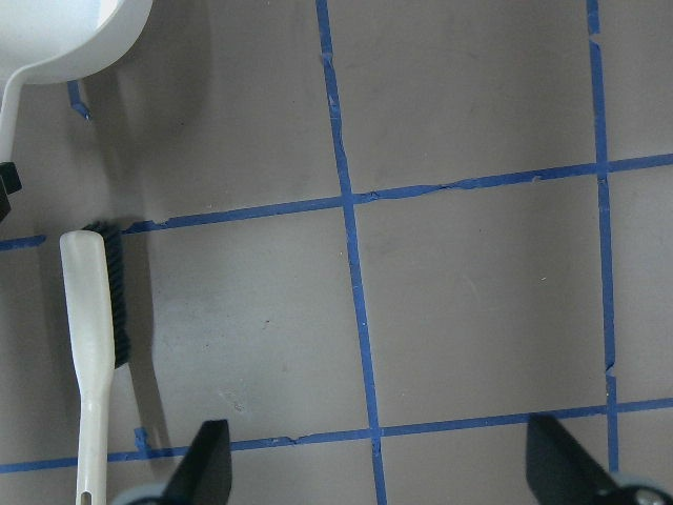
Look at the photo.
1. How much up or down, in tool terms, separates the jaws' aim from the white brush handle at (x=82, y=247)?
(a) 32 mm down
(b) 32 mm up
(b)
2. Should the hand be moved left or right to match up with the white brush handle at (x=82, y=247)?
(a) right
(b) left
(b)
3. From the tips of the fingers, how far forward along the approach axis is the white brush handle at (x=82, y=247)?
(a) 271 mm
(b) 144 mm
(a)
